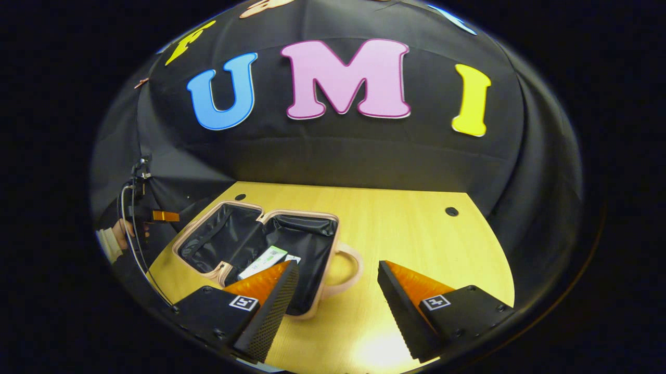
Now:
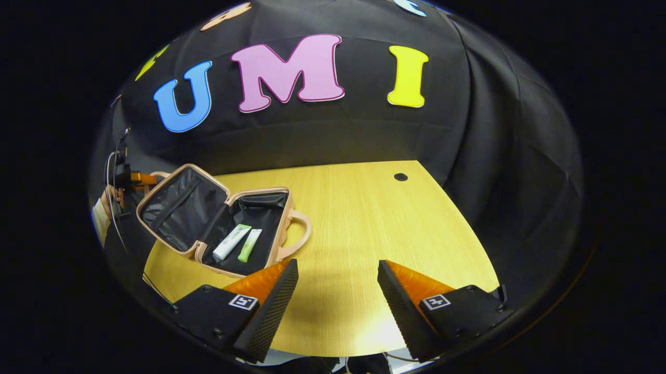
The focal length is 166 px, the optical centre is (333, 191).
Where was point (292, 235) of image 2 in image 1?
[333, 269]
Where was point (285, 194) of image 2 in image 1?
[332, 222]
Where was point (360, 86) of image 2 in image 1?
[424, 106]
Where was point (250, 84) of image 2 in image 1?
[303, 86]
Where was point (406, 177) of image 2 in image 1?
[456, 213]
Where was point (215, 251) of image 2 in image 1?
[241, 274]
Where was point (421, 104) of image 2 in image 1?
[483, 133]
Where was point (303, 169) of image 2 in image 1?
[349, 190]
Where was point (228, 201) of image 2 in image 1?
[261, 219]
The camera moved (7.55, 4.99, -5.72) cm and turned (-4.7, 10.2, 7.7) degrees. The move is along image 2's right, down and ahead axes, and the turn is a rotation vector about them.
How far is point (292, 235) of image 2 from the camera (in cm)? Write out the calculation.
In image 1: (333, 269)
Lens distortion: too large to triangulate
Depth by eye: about 43.4 cm
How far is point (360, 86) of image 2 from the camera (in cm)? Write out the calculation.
In image 1: (424, 106)
Lens distortion: too large to triangulate
Depth by eye: about 44.4 cm
